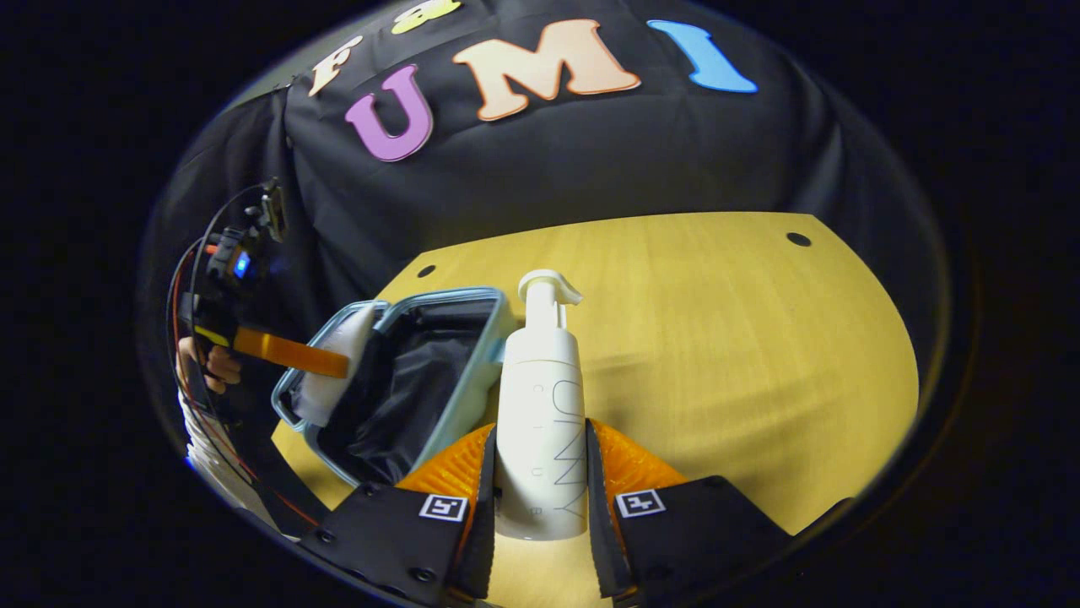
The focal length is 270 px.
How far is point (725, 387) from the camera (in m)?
0.217
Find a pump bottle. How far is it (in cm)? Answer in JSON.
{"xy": [541, 421], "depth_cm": 11.1}
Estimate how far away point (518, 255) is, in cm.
59.5
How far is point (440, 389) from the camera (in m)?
0.339
